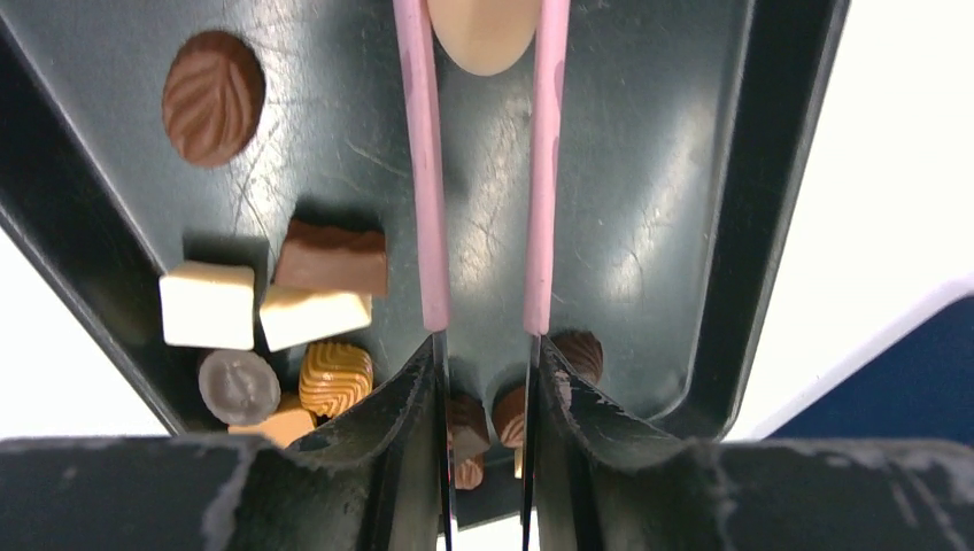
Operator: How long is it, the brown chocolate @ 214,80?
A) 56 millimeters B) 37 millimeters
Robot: B
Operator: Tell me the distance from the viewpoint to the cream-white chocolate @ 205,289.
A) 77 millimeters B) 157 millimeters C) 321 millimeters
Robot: B
